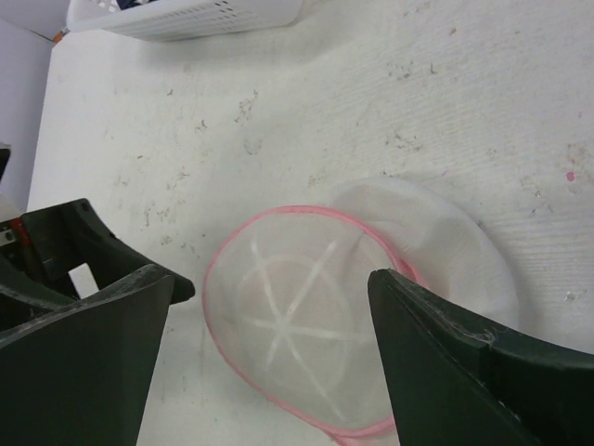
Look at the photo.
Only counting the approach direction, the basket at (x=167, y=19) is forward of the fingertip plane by 14 inches.
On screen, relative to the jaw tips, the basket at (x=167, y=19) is higher.
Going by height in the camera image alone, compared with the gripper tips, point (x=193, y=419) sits lower.
